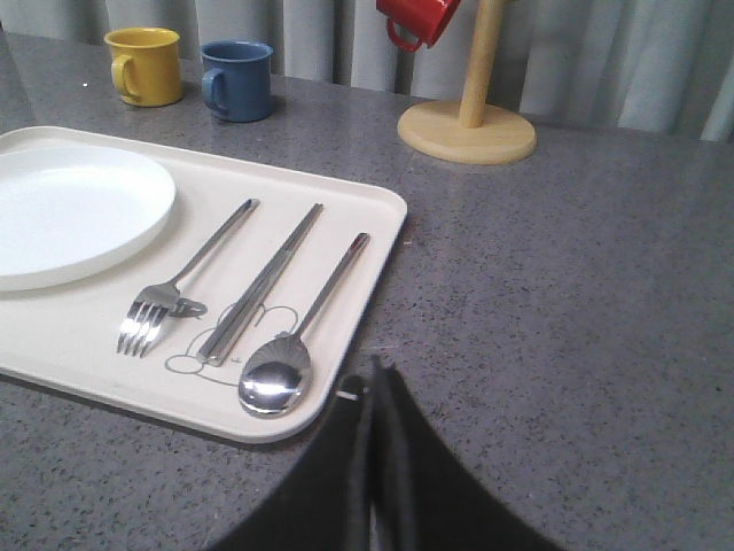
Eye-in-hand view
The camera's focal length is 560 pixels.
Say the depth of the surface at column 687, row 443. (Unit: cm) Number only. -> 29.8
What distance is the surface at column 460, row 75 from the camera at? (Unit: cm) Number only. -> 70.3
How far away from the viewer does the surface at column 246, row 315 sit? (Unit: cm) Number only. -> 35.0
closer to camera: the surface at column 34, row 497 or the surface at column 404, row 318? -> surface at column 34, row 497
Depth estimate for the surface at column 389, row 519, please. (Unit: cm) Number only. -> 7.3
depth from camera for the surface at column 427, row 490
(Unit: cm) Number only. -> 7.3
